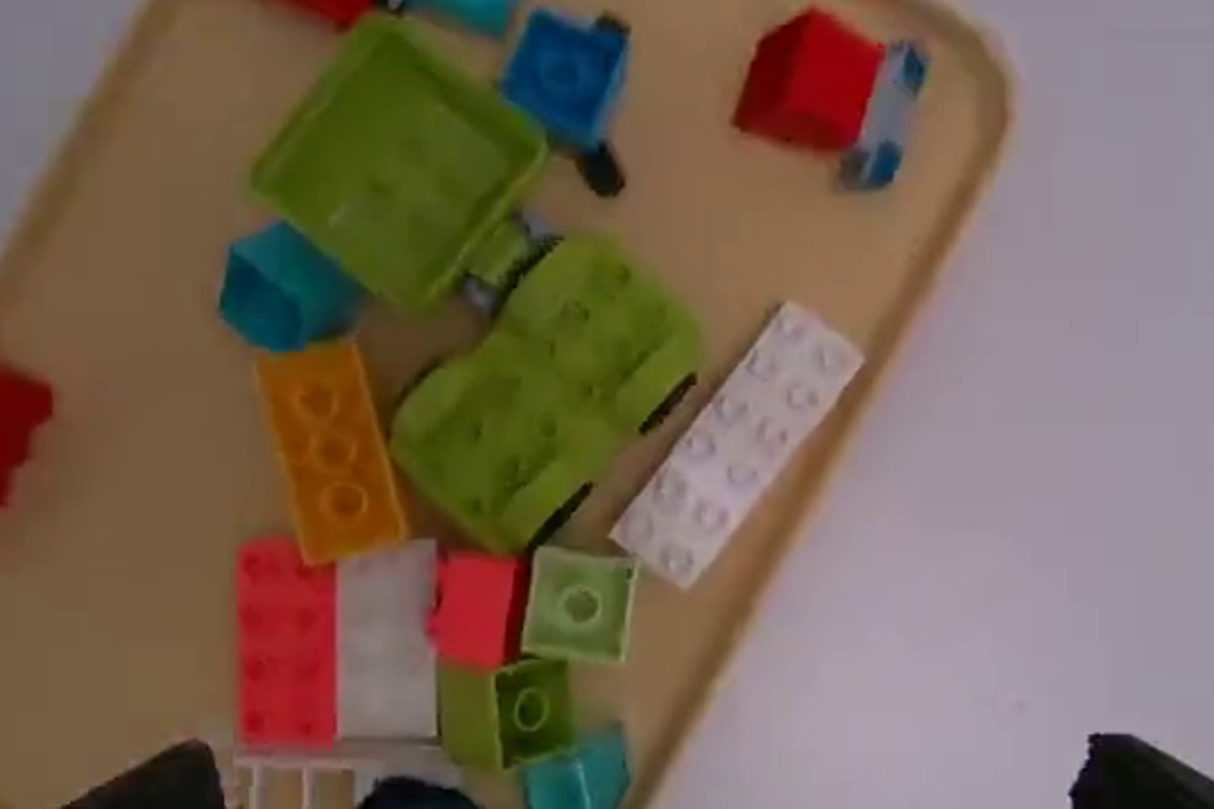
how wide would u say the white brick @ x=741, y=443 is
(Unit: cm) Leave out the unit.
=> 3.2
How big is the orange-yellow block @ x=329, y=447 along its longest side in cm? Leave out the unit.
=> 6.4
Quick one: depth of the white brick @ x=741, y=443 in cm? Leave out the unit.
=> 28.5
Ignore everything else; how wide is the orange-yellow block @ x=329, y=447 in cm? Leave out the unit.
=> 3.3
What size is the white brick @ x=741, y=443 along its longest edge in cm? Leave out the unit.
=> 9.7
